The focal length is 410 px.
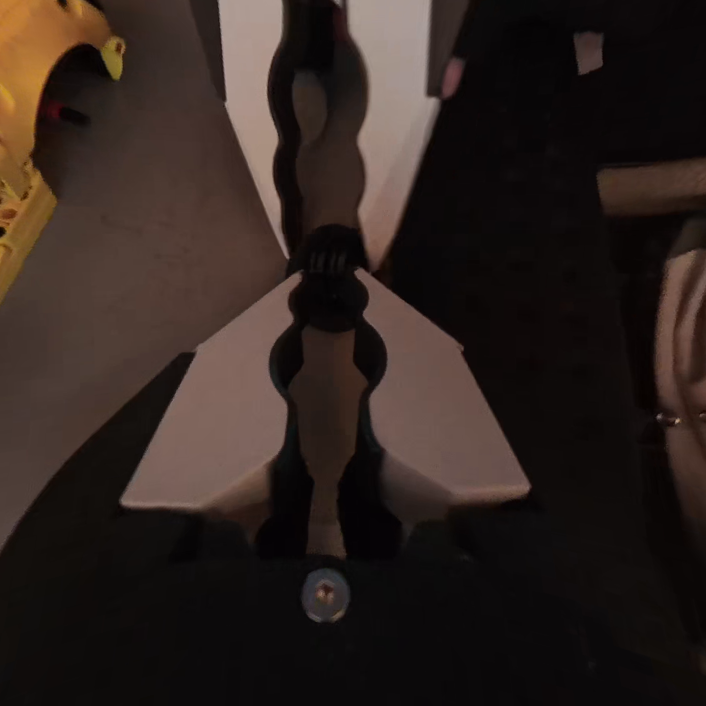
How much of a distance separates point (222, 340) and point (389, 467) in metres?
0.05

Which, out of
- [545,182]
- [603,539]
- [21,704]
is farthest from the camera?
[545,182]

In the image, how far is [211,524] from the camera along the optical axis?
64mm

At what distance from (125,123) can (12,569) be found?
7.14 inches

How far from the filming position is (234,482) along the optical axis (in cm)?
6.8

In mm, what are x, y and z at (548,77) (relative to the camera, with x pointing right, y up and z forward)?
(108, 154, 215)

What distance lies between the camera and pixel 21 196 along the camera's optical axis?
0.13 meters

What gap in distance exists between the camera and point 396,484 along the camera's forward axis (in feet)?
0.24

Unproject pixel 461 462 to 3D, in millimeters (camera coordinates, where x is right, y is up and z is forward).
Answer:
(18, -18, 73)

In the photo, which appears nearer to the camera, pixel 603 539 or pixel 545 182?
pixel 603 539

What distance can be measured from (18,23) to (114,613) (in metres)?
0.17

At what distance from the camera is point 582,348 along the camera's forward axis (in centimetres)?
17.3

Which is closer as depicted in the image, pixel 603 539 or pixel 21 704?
pixel 21 704

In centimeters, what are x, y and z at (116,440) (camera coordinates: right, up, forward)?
(-4.3, -1.5, 7.4)

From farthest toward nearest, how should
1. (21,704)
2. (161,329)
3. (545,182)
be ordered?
(545,182), (161,329), (21,704)

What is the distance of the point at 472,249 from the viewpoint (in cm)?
17.7

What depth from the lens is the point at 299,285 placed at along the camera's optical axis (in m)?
0.12

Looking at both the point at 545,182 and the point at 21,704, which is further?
the point at 545,182

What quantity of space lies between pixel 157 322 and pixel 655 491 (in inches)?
10.43

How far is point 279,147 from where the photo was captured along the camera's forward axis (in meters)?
0.14

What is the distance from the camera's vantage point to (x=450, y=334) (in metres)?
0.17

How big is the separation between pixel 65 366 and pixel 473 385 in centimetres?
13.8

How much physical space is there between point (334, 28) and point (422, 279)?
122 millimetres
